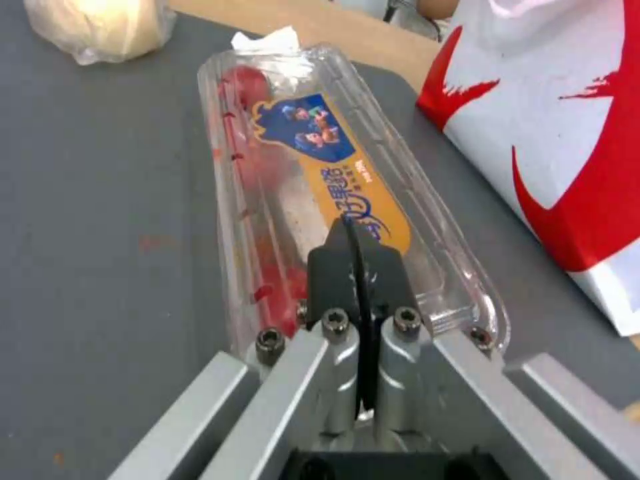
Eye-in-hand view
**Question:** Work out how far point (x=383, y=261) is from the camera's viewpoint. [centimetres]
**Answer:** 11.6 centimetres.

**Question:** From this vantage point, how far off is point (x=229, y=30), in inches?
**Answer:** 14.2 inches.

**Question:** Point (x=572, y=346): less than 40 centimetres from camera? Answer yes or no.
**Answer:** Yes.

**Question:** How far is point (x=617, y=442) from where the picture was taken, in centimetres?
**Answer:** 6.4 centimetres.

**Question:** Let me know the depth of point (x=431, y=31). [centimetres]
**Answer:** 181.7 centimetres.

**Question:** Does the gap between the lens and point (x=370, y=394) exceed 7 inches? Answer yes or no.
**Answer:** No.

